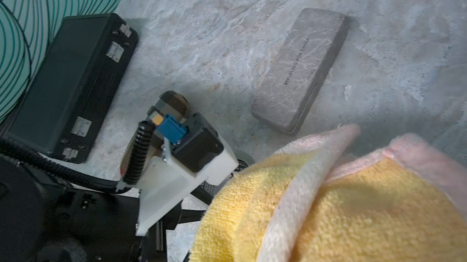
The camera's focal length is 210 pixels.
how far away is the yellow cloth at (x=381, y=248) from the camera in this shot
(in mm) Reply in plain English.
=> Relative to the camera, the yellow cloth at (x=381, y=248) sits at a depth of 71 mm.
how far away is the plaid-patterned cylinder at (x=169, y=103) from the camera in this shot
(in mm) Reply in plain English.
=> Relative to the camera, the plaid-patterned cylinder at (x=169, y=103) sits at a depth of 351 mm.
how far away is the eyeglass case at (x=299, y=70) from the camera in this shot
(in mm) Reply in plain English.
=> Relative to the camera, the eyeglass case at (x=299, y=70) sits at a depth of 279 mm.
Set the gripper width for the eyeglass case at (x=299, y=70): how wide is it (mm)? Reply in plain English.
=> The eyeglass case at (x=299, y=70) is approximately 74 mm in width.
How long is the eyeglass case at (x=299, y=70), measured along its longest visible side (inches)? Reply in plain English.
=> A ruler laid along the eyeglass case at (x=299, y=70) would read about 6.6 in.
